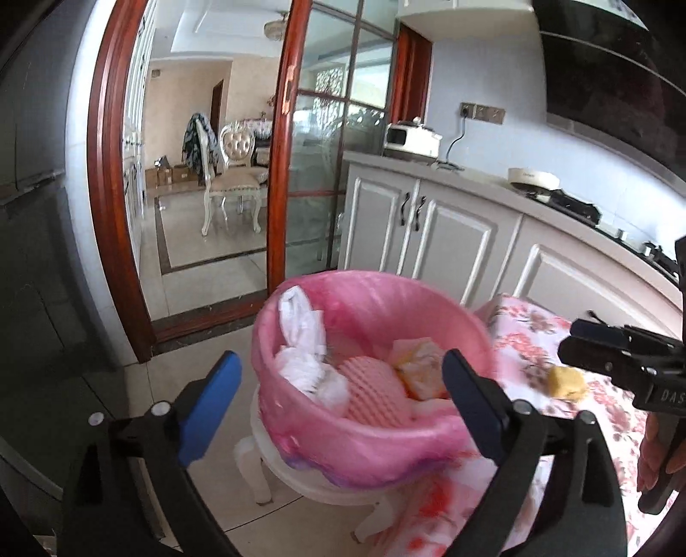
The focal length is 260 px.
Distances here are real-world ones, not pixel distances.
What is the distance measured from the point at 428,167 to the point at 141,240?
242.4 centimetres

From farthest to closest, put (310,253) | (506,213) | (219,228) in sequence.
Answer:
(219,228) > (310,253) > (506,213)

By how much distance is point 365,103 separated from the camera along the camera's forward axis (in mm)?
1169

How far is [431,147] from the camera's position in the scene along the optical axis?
106.2 cm

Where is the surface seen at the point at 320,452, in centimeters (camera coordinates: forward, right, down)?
(17.7, -1.7, 13.4)

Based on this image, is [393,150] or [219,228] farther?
[219,228]

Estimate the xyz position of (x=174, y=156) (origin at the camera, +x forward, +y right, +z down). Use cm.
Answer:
(396.3, -326.7, -245.0)

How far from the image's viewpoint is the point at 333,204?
137.6 centimetres

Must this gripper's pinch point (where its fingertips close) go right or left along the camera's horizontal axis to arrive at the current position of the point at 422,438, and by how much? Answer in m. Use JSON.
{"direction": "right", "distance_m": 0.056}

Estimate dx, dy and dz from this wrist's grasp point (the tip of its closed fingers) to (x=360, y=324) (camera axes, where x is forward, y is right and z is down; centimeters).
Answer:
(23.8, 2.5, 2.6)

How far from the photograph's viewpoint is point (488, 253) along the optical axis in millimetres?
720

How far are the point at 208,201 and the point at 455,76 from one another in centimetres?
207.2

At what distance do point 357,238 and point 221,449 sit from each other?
1.003 m

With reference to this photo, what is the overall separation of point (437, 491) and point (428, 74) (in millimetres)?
1736

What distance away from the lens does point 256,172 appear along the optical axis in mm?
2645

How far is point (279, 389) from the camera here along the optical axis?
174 millimetres

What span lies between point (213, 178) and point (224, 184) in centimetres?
13.2

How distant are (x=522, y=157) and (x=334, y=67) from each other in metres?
0.990

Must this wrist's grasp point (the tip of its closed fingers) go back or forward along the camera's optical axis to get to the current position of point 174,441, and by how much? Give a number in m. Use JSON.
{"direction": "back", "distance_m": 0.074}

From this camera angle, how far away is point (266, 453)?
11.84 inches

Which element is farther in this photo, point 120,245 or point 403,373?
point 120,245

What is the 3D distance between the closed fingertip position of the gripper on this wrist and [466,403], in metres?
0.067

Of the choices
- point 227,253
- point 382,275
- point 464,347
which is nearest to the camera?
point 464,347

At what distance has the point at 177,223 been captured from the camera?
2.356 meters

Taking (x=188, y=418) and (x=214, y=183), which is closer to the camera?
(x=188, y=418)

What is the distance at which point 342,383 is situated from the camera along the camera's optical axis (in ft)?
0.786

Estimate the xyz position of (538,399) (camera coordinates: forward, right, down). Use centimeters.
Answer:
(25.1, 25.8, 15.5)
